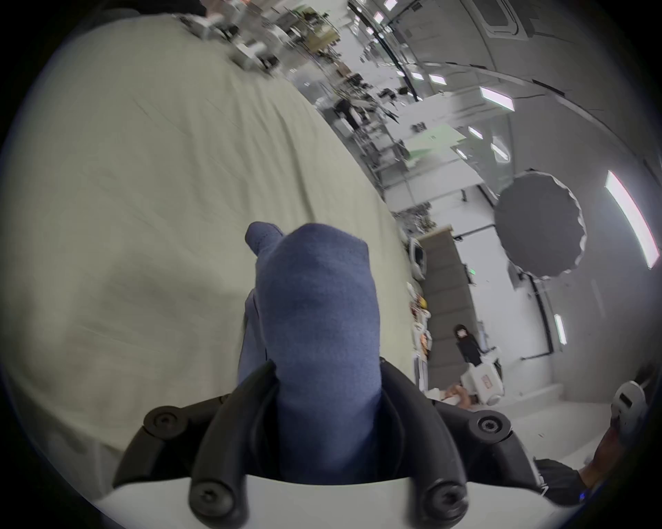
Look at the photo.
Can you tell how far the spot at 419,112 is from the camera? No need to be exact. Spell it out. Four hundred twelve centimetres
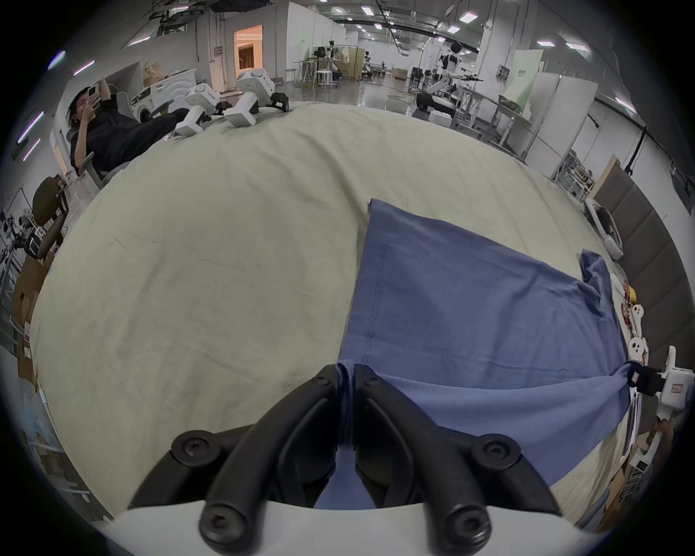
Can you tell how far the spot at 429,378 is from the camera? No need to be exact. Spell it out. Thirteen centimetres
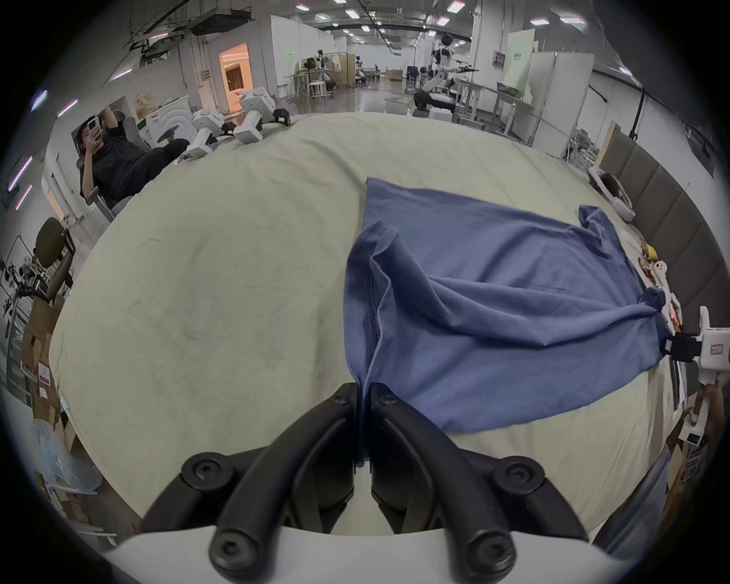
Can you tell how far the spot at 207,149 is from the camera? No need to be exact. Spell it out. Fifty centimetres
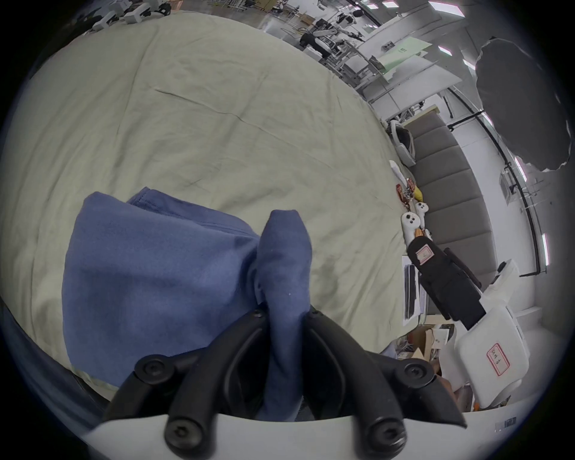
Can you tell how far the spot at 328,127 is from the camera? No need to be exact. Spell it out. Thirty-four centimetres
